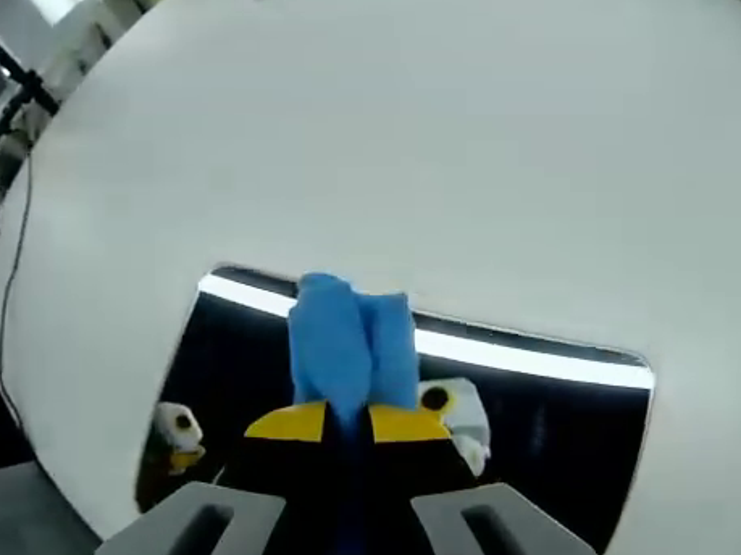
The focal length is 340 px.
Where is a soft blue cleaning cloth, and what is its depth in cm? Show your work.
Position in the image: (352, 347)
Edge pixels: (291, 353), (415, 353)
Size in the image = 415 - 291 = 124 px
Actual size ~ 4.3 cm
Depth = focal length * actual size / size in the image = 340 * 4.3 / 124 = 11.8 cm
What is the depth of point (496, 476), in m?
0.099
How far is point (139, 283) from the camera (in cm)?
19.8
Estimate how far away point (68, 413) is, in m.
0.173
